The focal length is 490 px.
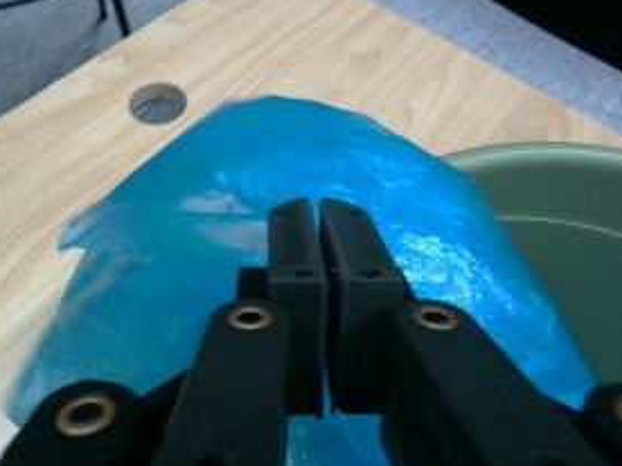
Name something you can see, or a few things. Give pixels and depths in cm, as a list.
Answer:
- blue bag (183, 248): 13.5 cm

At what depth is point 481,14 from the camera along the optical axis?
1475mm

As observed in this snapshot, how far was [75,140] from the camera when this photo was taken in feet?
1.25

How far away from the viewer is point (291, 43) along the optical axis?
0.47m

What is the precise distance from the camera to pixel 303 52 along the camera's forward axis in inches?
18.19

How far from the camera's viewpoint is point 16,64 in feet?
4.02

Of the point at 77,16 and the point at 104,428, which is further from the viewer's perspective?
the point at 77,16

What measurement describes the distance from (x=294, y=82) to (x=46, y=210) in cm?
23.6

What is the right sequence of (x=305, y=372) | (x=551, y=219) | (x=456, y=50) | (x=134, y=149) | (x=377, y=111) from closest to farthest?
1. (x=305, y=372)
2. (x=551, y=219)
3. (x=134, y=149)
4. (x=377, y=111)
5. (x=456, y=50)

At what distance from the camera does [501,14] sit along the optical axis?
1.48 meters

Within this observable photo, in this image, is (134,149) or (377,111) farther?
(377,111)

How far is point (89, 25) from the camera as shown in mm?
1318

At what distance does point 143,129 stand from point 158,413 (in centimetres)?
37.1

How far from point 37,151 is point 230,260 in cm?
32.2

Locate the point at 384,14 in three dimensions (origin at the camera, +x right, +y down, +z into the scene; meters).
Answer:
(0.073, -0.222, 0.500)

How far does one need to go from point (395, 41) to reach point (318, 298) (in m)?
0.45

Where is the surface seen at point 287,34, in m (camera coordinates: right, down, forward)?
(-0.024, -0.193, 0.472)

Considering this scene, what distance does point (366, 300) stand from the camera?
80 mm
